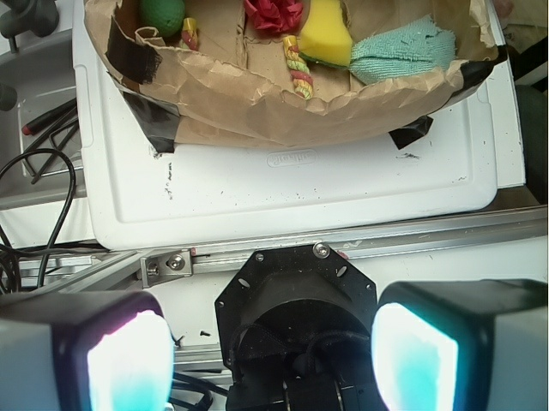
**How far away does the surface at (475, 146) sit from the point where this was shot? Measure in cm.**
The camera is 27.0 cm from the surface at (475, 146).

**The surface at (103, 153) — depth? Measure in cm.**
The depth is 28.7 cm.

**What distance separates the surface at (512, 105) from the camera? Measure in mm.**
It's 267 mm away.

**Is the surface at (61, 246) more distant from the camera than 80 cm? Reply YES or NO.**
NO

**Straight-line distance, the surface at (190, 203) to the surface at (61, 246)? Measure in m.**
It comes to 0.176 m.

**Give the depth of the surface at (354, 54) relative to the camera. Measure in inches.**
It's roughly 9.3 in from the lens.

